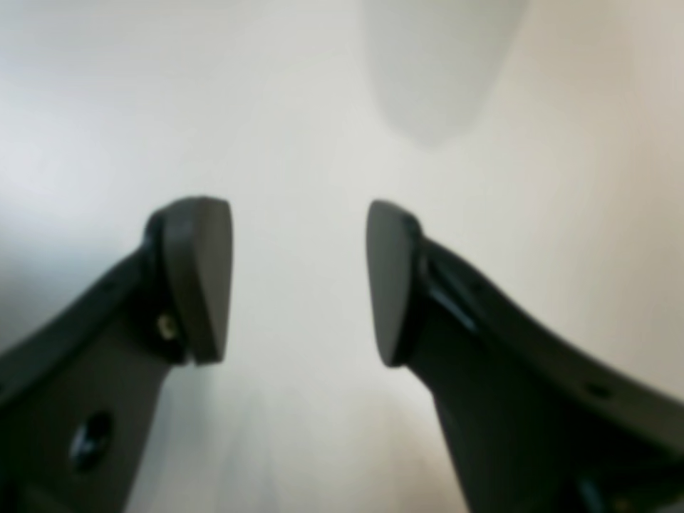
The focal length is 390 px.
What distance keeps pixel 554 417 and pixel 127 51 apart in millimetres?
250

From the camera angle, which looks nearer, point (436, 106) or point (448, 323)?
point (448, 323)

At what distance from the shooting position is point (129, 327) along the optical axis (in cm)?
7.3

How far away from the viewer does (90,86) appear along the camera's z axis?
196 millimetres

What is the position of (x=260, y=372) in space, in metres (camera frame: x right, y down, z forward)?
(-0.039, 0.055, 0.182)

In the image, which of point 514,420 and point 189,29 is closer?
point 514,420

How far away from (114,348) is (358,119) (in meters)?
0.19

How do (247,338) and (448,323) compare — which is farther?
(247,338)

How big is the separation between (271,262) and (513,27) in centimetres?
22.3

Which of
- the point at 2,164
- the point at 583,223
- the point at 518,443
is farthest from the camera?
the point at 583,223

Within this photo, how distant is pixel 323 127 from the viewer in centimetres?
22.0

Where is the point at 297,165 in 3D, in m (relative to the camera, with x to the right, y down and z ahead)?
(-0.025, -0.049, 0.211)

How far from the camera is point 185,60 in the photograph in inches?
8.31

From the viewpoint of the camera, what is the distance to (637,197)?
256 millimetres

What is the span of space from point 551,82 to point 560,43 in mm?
33

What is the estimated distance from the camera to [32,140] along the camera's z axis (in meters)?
0.18

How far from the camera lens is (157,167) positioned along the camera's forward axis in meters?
0.19

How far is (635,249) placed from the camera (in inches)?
9.72

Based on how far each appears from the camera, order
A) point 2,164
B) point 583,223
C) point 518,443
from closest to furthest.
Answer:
1. point 518,443
2. point 2,164
3. point 583,223

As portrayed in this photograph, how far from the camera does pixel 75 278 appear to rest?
172 mm

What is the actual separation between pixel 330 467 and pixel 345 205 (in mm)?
129

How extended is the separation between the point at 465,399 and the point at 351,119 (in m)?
0.18

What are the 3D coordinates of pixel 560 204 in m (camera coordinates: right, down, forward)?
(0.125, -0.030, 0.242)
